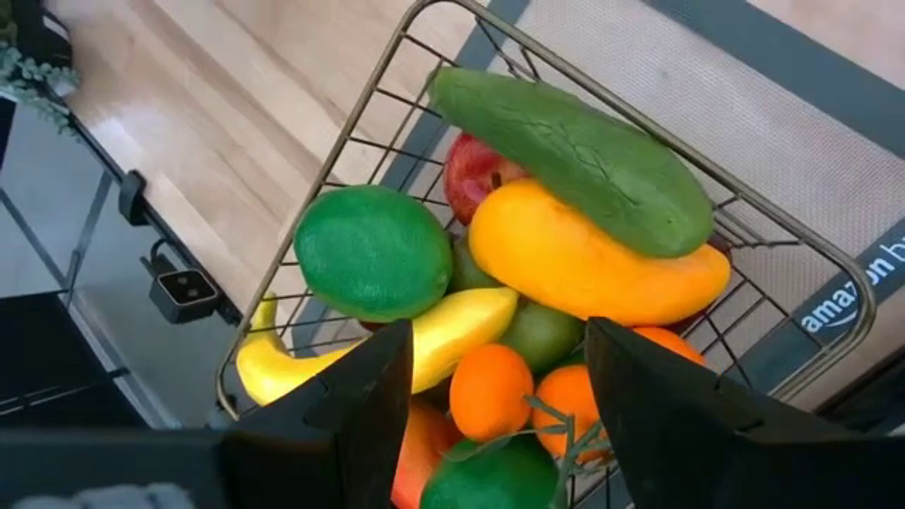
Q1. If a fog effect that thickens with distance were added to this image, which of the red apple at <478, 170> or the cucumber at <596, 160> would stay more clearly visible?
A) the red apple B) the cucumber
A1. B

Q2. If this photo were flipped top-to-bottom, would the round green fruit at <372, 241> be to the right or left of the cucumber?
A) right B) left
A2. B

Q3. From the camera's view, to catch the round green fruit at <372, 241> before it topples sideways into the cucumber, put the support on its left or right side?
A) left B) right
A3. B

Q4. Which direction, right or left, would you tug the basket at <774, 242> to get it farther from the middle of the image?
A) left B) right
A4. B

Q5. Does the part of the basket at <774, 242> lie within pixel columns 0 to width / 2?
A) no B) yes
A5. A

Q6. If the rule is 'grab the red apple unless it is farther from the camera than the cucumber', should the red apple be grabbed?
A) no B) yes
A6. A

